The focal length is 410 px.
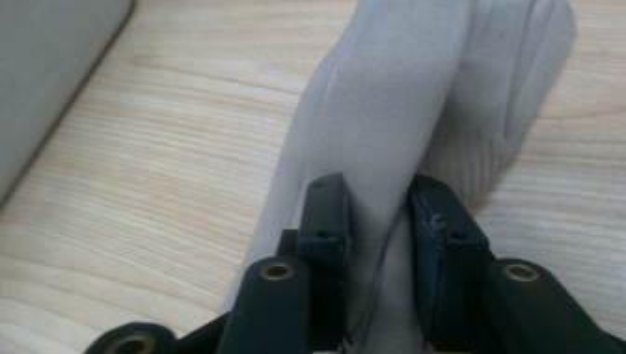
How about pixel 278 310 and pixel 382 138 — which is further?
pixel 382 138

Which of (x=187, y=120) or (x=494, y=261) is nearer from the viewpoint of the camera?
(x=494, y=261)

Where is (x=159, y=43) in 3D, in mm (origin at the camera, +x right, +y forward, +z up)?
(-75, 206, 66)

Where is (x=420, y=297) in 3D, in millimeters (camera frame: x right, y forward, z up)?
(22, 82, -25)

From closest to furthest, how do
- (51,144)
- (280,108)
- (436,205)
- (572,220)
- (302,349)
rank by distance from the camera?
(302,349) < (436,205) < (572,220) < (280,108) < (51,144)

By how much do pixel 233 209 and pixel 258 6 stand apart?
0.10m

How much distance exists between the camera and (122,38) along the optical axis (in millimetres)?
218

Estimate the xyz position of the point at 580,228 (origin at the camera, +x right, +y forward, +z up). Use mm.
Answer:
(72, 104, -14)

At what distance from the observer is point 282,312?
60 millimetres

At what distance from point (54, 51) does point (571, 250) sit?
22.0 cm

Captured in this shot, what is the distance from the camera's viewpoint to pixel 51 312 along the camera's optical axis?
0.490 ft

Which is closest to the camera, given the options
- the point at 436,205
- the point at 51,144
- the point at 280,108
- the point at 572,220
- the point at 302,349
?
the point at 302,349

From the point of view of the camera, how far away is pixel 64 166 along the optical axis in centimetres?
18.5

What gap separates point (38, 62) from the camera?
0.19 metres

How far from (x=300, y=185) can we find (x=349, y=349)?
4.3 cm

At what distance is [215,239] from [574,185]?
0.374 feet

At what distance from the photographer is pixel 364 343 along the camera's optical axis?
8.4 centimetres

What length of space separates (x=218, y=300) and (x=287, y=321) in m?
0.07

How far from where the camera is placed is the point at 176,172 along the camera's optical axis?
0.16 meters

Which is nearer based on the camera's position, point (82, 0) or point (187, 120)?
point (187, 120)

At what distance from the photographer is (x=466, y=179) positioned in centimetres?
9.9

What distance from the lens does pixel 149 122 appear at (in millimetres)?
181

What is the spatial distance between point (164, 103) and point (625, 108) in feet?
0.56
